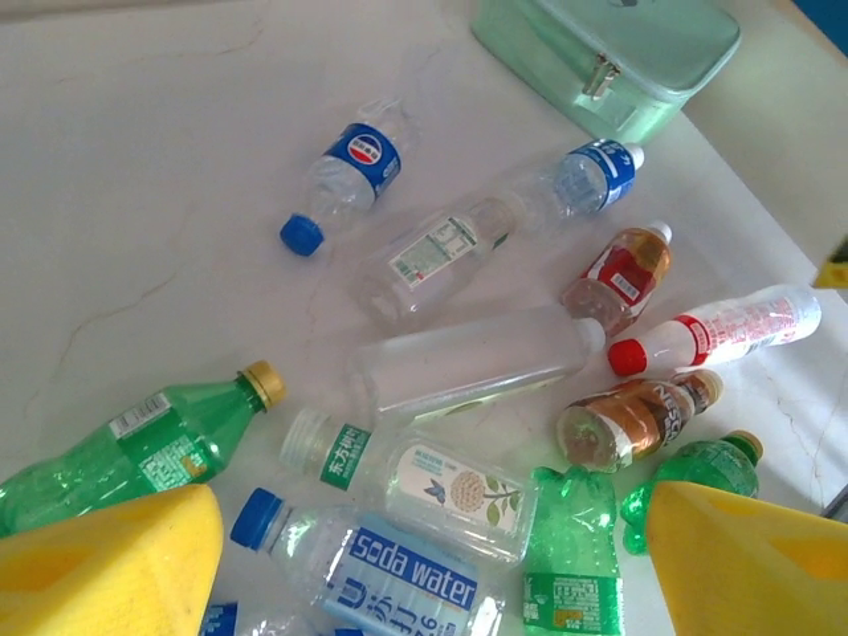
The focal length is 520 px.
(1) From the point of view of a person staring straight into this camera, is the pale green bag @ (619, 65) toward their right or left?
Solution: Left
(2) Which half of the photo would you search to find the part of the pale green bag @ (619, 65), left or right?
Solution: Right
